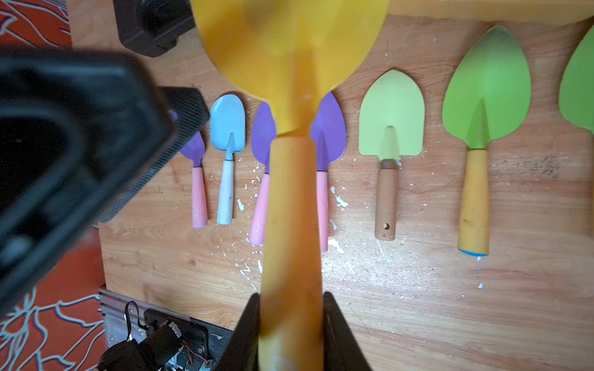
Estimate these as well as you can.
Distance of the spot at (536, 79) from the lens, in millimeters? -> It's roughly 221 millimeters from the lens.
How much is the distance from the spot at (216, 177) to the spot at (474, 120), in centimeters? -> Just about 37.8 centimeters.
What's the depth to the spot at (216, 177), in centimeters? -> It's about 39.6 centimeters away.
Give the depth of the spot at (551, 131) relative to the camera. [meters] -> The depth is 0.221 meters.
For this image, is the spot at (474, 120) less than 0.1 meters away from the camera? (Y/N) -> N
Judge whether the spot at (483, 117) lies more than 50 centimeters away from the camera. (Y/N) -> N
